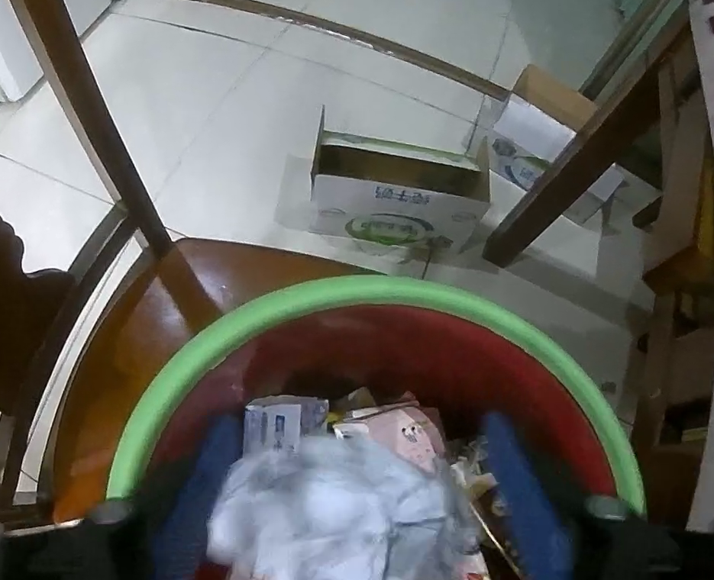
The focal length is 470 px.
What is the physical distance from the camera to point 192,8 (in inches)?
46.46

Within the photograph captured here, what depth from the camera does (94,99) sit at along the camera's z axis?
0.287m

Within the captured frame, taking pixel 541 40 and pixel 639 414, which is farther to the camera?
pixel 541 40

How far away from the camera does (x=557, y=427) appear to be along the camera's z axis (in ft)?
0.744

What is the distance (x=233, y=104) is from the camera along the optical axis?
1.058m

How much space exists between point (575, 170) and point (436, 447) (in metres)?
0.581

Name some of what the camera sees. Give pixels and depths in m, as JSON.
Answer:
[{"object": "open cardboard box", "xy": [400, 191], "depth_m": 0.799}, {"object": "crumpled paper ball", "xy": [336, 519], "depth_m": 0.226}, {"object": "bin", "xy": [376, 306], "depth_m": 0.214}]

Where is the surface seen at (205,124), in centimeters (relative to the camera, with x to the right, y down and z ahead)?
(-36.1, -39.4, 102.7)

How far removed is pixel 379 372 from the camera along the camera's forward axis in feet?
0.943

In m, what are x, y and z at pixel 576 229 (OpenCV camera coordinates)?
(0.538, -0.151, 1.062)

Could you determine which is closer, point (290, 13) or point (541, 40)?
point (290, 13)

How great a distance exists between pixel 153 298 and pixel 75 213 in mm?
653

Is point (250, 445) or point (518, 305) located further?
point (518, 305)

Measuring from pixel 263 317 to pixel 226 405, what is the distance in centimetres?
7.3

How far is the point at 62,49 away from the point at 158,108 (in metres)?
0.895

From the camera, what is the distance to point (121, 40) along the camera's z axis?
1.107 m

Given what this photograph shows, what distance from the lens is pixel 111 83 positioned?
1.044 meters

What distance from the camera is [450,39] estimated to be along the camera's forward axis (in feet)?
4.126
